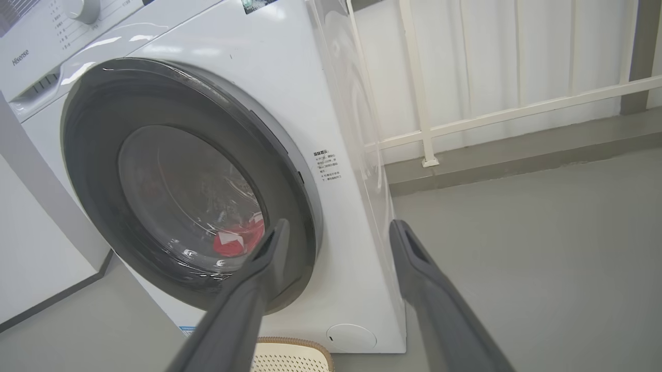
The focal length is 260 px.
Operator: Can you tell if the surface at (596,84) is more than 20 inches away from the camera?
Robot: yep
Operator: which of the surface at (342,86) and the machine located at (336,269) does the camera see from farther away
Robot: the machine located at (336,269)
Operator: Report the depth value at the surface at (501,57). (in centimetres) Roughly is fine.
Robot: 96 centimetres
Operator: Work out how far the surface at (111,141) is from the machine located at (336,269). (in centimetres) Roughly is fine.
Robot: 43 centimetres
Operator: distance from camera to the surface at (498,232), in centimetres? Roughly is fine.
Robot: 75 centimetres
